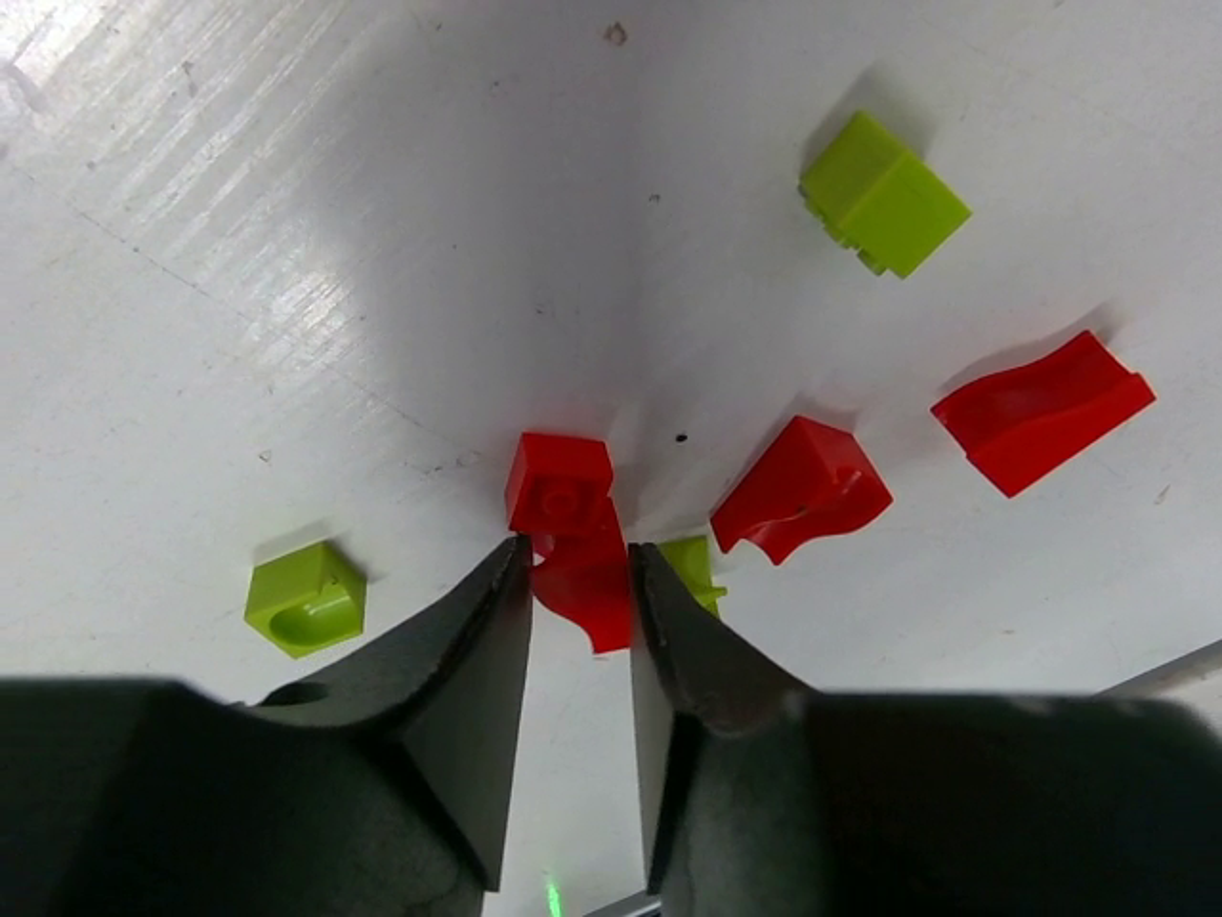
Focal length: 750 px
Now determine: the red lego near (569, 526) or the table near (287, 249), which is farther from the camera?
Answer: From the camera's viewpoint, the farther of the red lego near (569, 526) and the table near (287, 249) is the red lego.
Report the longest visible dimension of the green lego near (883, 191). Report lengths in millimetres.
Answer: A ruler laid along the green lego near (883, 191) would read about 22 mm.
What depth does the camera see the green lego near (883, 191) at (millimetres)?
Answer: In this image, the depth of the green lego near (883, 191) is roughly 101 mm.
